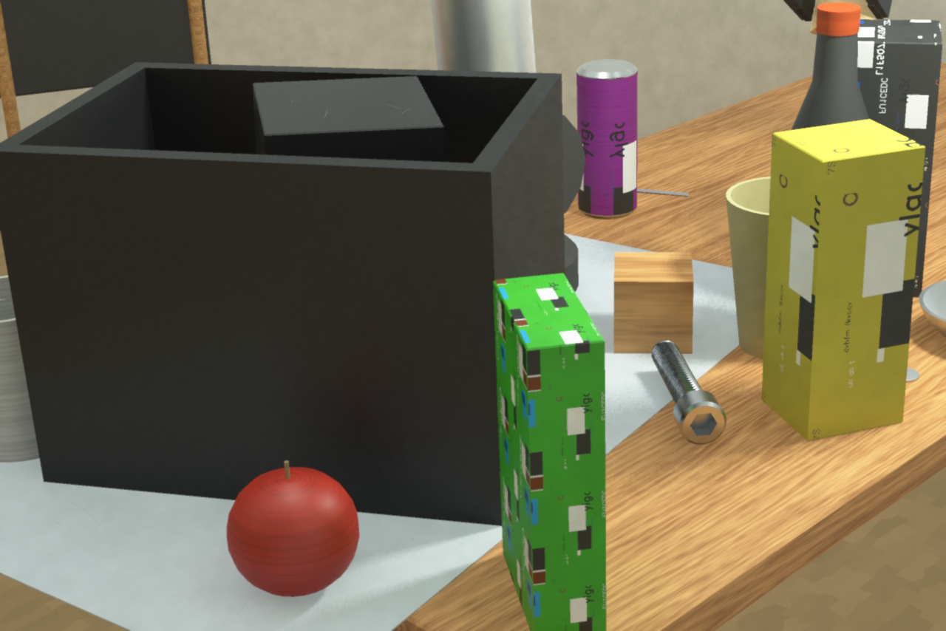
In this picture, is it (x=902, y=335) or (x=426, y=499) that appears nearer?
(x=426, y=499)

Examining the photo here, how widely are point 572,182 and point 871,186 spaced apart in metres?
0.297

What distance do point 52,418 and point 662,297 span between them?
1.404 ft

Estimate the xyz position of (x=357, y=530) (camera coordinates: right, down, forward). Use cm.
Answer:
(-6.3, 11.8, 85.6)

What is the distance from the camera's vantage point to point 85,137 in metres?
0.989

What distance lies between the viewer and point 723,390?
1073 mm

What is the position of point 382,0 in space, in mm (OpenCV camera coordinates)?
(-248, -863, 4268)

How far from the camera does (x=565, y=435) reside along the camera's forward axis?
767 mm

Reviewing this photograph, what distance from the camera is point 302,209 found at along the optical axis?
868 millimetres

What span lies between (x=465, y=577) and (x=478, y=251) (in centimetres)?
18.3

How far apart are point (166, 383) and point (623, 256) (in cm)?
37.6

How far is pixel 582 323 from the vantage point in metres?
0.769

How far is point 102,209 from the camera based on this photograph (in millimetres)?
900

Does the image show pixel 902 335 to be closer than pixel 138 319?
No

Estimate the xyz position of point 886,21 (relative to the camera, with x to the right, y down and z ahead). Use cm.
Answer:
(31.6, -22.5, 119.2)

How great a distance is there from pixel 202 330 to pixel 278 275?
0.210 ft

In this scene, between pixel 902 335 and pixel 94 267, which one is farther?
pixel 902 335

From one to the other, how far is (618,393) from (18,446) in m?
0.401

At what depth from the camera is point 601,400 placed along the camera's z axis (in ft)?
2.502

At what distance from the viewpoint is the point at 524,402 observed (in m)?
0.767

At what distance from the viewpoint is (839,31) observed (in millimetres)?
1093
